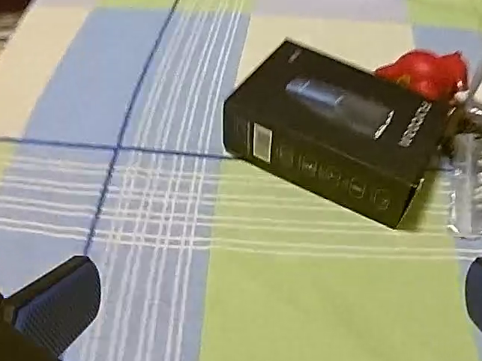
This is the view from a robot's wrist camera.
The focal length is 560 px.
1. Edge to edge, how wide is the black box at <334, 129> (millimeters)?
About 86 mm across.
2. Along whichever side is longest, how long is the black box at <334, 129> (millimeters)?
126 mm or so.
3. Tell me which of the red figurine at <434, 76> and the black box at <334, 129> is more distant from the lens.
The red figurine, by depth.
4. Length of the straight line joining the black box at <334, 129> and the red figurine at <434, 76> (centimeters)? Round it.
About 10 cm.
